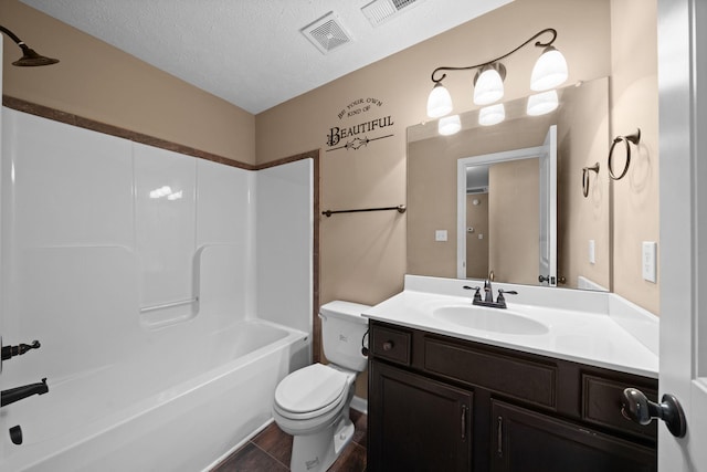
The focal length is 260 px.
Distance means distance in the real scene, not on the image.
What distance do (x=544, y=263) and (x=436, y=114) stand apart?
99 centimetres

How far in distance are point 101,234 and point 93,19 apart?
1226mm

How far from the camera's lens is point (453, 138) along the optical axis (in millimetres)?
1526

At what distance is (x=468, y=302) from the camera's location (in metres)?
1.38

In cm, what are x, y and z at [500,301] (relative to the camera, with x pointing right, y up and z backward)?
(73, -32, -127)

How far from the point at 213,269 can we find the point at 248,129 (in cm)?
135

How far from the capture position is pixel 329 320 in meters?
1.76

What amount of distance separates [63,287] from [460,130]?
2456 mm

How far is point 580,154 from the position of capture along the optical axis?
1224 mm

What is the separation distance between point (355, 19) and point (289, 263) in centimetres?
175

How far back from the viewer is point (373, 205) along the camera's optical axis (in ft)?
5.96

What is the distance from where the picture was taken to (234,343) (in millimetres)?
2236

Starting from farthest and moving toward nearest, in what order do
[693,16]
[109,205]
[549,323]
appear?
1. [109,205]
2. [549,323]
3. [693,16]

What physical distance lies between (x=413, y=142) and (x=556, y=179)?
790 mm

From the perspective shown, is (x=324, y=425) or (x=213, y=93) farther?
(x=213, y=93)

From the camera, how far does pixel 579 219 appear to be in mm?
1224

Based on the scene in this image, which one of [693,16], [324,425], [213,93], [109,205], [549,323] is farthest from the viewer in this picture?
[213,93]

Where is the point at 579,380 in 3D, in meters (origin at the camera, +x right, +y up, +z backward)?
(0.68, -0.44, -0.78)

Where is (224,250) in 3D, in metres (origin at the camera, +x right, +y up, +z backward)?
(-1.13, -0.13, -2.27)

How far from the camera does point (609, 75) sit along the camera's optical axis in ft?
3.78

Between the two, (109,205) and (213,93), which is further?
(213,93)

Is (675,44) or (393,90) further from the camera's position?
(393,90)

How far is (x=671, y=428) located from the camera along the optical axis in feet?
1.55
